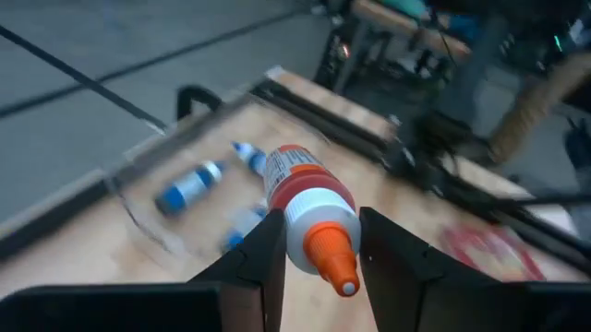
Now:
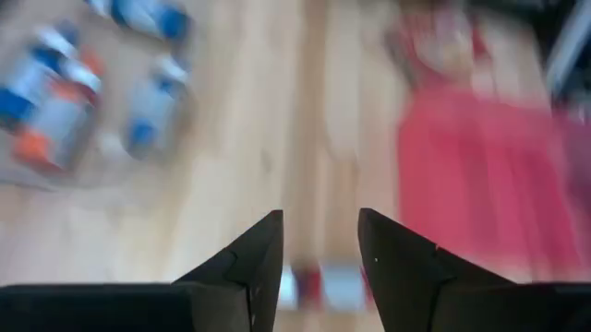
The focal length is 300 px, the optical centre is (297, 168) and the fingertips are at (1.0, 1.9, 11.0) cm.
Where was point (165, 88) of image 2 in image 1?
[259, 214]
